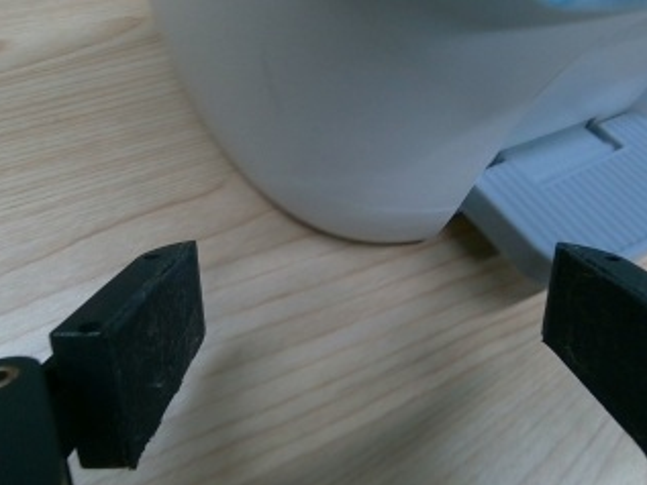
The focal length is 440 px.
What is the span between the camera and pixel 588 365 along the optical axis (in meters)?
0.080

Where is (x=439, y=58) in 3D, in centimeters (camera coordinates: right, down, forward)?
(2.0, -3.1, 7.5)

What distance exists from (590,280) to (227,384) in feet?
0.269

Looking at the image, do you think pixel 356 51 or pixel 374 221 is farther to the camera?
pixel 374 221

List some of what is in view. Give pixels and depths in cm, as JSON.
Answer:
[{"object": "grey pedal", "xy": [601, 190], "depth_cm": 11.9}]

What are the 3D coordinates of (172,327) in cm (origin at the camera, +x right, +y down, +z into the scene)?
(-2.7, 1.5, 7.9)

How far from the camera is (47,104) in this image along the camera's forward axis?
0.150 meters

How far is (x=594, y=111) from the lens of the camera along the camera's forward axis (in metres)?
0.126

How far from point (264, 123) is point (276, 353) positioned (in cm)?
5.8

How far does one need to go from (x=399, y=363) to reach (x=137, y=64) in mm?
142

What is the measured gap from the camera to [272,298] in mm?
122

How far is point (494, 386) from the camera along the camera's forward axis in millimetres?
115

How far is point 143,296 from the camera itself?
7.0 centimetres

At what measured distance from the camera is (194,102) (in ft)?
0.479

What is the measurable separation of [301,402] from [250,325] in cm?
2.4

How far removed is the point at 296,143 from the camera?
106mm

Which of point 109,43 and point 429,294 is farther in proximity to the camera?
point 109,43

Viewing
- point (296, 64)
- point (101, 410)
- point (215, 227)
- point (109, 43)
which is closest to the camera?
point (101, 410)
